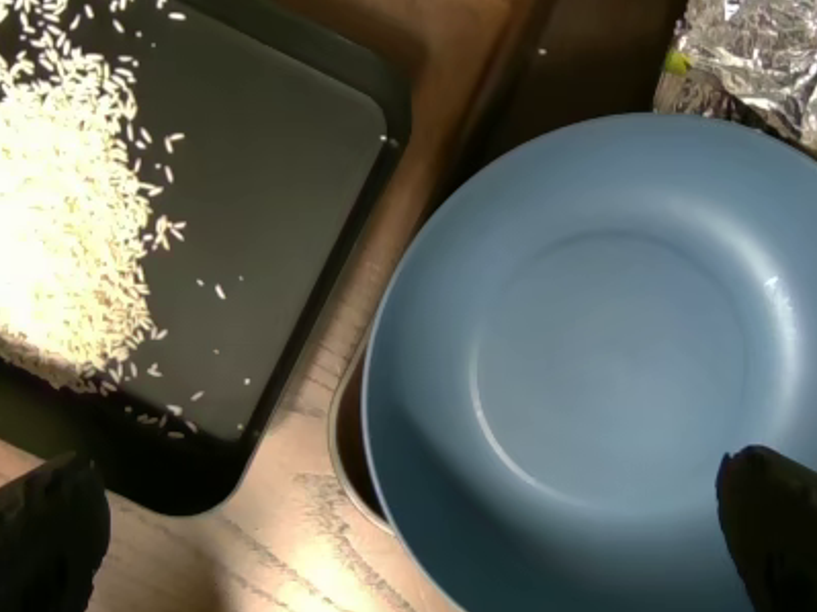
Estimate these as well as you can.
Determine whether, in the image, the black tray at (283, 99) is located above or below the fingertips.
above
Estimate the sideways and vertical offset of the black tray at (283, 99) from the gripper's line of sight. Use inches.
left 2.0; up 0.4
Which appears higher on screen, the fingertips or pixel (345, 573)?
the fingertips
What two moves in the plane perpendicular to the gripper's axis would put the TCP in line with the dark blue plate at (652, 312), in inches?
right 4.0; down 2.8
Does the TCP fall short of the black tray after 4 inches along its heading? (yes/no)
yes
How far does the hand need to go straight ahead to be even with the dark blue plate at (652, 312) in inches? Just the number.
6.6
